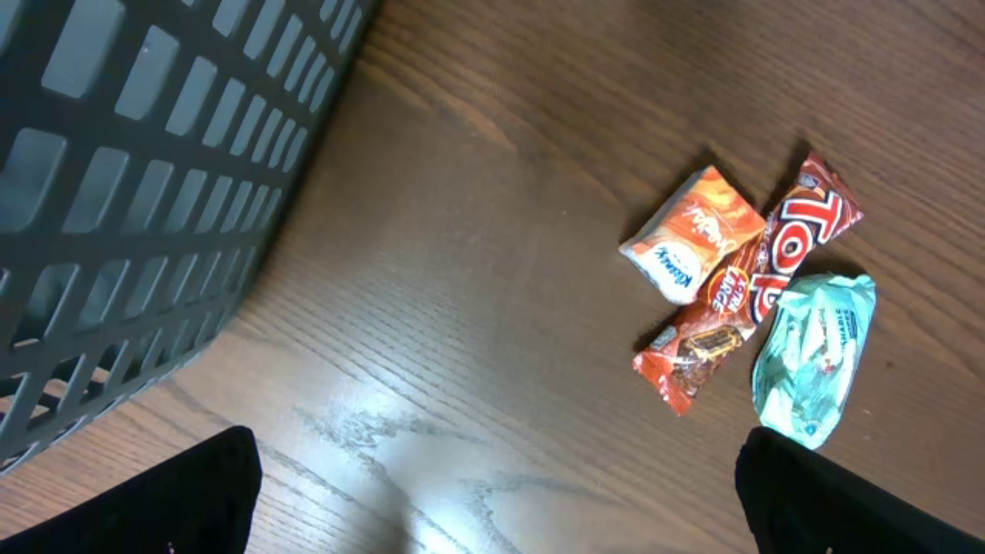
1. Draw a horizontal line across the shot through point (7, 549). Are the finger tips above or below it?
Above
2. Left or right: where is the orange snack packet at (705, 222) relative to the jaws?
Right
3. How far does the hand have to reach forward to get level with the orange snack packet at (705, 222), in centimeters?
21.2 cm
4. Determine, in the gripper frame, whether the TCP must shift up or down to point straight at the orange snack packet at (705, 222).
Down
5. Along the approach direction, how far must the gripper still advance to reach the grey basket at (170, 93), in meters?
0.089 m
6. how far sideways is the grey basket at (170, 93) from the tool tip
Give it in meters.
Left 0.098 m
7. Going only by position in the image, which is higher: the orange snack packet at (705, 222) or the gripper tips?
The orange snack packet at (705, 222)
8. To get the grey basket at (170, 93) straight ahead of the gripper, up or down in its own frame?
Up
